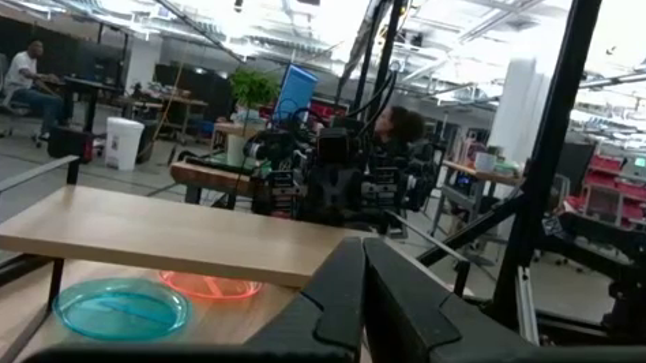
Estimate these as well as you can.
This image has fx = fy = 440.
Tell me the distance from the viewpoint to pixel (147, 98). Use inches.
The distance from the camera to pixel (147, 98) is 198.8 inches.
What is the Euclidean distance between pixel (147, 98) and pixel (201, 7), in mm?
The distance separating pixel (147, 98) and pixel (201, 7) is roughly 1192 millimetres.
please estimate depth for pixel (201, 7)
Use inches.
Seen from the camera, pixel (201, 7) lies at a depth of 189.8 inches.
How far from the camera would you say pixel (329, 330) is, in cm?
Pixel (329, 330) lies at roughly 6.1 centimetres from the camera.
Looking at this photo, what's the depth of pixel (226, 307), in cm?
Along the camera's viewing axis, pixel (226, 307) is 65.1 centimetres out.
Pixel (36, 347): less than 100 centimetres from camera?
Yep
